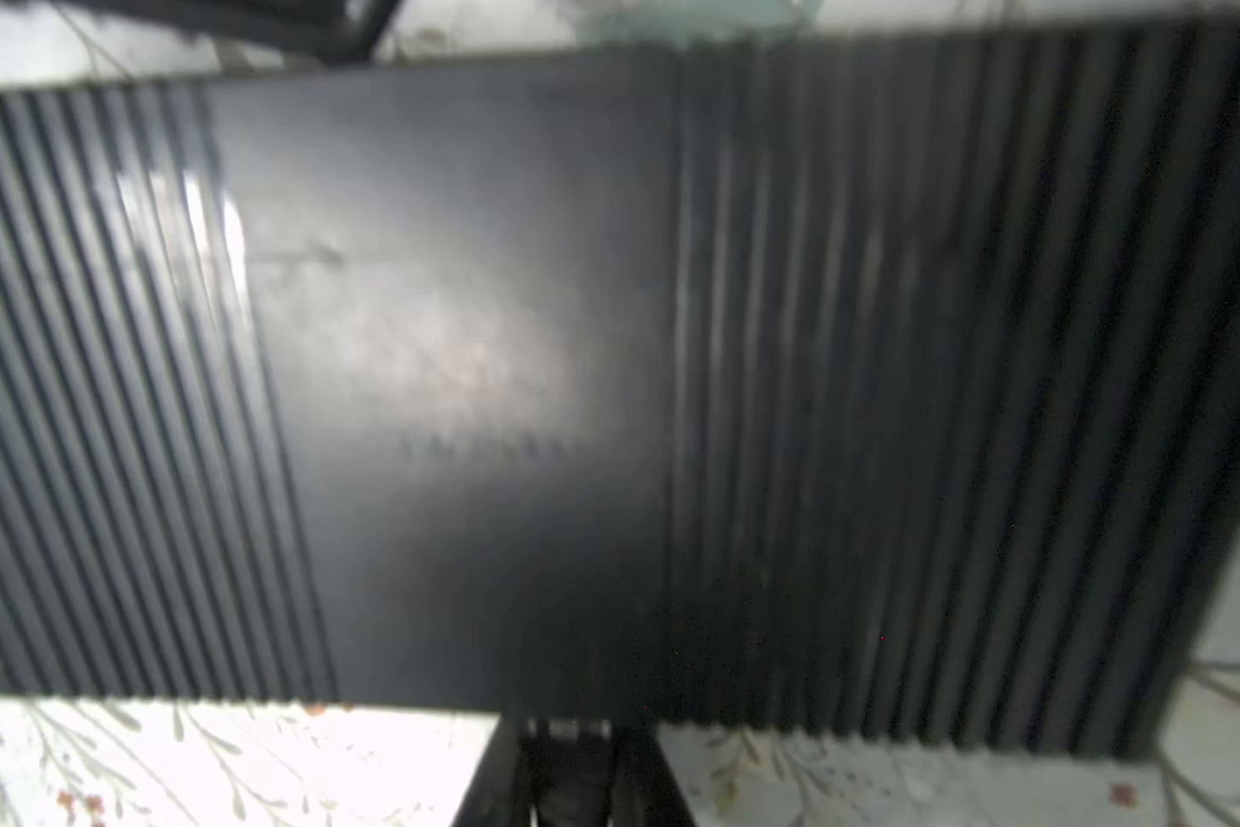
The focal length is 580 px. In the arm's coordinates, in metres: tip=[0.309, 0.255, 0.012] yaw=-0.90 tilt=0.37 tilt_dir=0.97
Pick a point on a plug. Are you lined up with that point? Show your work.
Plug: at (574, 796)
Spot straight below the gripper: (567, 737)
Gap right in the image ≈ 0.003 m
Gap up in the image ≈ 0.002 m
Image right, in the arm's axes = (cos(yaw), sin(yaw)) = (cos(-0.90), sin(-0.90)) = (0.622, -0.783)
Image up, in the arm's axes = (-sin(yaw), cos(yaw)) = (0.783, 0.622)
Move = gap right × image right + gap up × image up = 0.003 × (0.622, -0.783) + 0.002 × (0.783, 0.622) = (0.003, -0.001) m
Target = tip + move = (0.309, 0.255) + (0.003, -0.001) = (0.312, 0.254) m
Distance to move = √(0.003² + (-0.001)²) = 0.003 m
Lined up (within 0.02 m)? 0.003 < 0.02, so yes
